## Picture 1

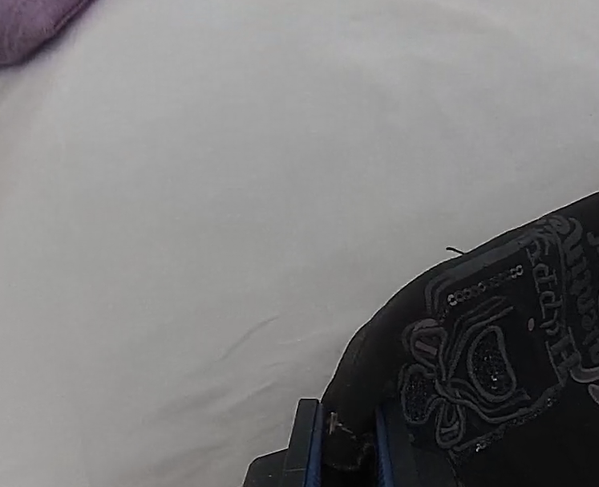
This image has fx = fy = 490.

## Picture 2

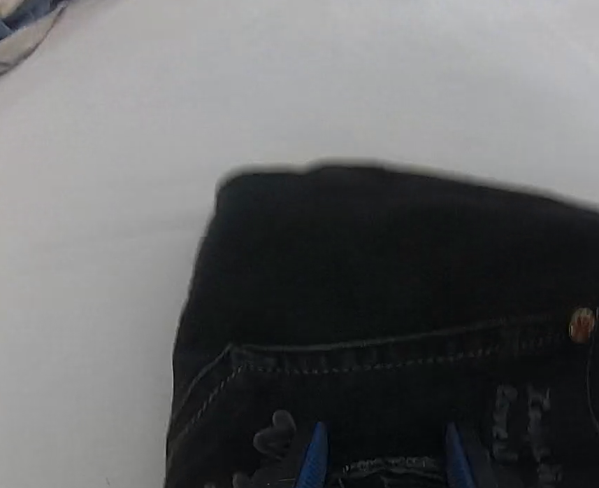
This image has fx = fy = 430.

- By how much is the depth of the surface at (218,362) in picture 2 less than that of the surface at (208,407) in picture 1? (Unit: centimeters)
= 14.8
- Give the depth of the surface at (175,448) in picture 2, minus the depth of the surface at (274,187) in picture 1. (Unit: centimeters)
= -23.9
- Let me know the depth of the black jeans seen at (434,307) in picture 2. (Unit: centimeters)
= 12.7
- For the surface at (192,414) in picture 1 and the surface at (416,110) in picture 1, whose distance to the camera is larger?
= surface at (416,110) in picture 1
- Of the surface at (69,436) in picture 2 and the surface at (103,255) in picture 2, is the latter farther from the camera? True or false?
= True
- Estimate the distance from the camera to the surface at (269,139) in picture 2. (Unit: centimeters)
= 25.2
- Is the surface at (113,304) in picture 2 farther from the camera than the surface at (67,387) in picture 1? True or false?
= False
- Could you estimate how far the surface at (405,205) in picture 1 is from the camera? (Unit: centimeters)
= 30.8
